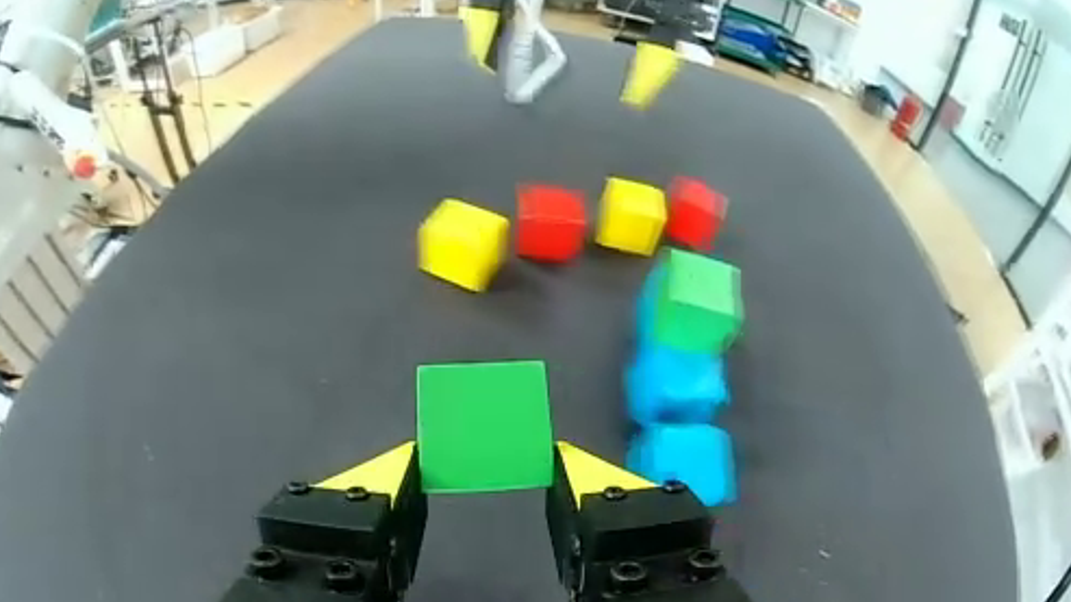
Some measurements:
If a sonar at the camera pinged, whose echo would come back last, the solid red cube near column 548, row 211 or the green cube near column 481, row 411?
[A] the solid red cube
[B] the green cube
[A] the solid red cube
Would the green cube near column 481, row 411 lead if the yellow cube near column 461, row 242 and the green cube near column 481, row 411 got reeled in toward the camera together?
[A] no
[B] yes
[B] yes
Working up from the photo's lower edge, would the solid red cube near column 548, row 211 be met sooner than the green cube near column 481, row 411?
[A] no
[B] yes
[A] no
If the items were numbered upward starting from the bottom of the picture, which of the solid red cube near column 548, row 211 or the green cube near column 481, row 411 gets the smaller number?
[A] the solid red cube
[B] the green cube
[B] the green cube
